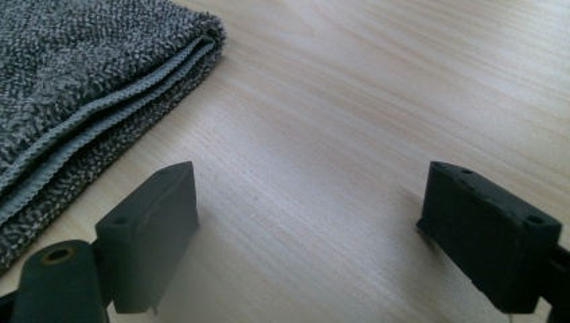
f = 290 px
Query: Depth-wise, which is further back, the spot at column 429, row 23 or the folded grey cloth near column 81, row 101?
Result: the spot at column 429, row 23
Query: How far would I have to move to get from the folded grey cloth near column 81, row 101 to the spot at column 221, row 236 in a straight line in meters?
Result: 0.068 m
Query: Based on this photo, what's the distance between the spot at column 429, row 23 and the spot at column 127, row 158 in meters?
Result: 0.162 m
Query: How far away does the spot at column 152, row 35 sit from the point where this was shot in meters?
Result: 0.119 m
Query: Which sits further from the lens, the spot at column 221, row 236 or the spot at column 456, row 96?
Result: the spot at column 456, row 96
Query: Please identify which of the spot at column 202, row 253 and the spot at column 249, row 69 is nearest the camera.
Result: the spot at column 202, row 253
